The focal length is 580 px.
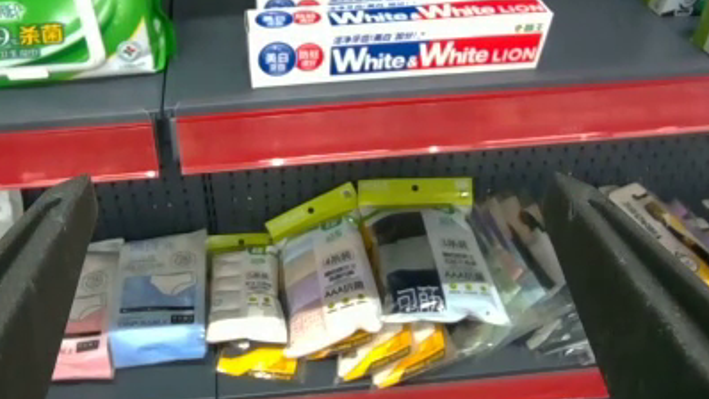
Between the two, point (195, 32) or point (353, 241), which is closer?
point (195, 32)

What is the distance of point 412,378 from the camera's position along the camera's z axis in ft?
2.352

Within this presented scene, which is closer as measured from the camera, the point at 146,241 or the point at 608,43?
the point at 608,43

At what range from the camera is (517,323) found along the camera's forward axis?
740mm

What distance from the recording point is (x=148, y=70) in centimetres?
42.6

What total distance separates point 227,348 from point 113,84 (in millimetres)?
410

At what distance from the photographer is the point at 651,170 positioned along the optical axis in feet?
3.169

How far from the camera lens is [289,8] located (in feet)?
1.378

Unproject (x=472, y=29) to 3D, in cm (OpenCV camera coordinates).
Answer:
(7.9, -11.6, 42.5)

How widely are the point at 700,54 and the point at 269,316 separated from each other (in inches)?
19.81

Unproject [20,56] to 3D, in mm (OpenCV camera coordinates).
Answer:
(-231, -100, 386)

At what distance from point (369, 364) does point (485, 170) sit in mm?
349

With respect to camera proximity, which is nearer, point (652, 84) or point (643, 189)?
point (652, 84)

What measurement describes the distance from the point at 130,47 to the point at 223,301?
40.7cm

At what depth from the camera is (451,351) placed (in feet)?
2.309

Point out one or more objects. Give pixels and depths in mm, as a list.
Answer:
- green wipes pack (8, 2): 358 mm

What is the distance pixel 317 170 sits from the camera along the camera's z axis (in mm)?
824

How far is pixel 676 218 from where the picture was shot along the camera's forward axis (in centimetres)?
93.2
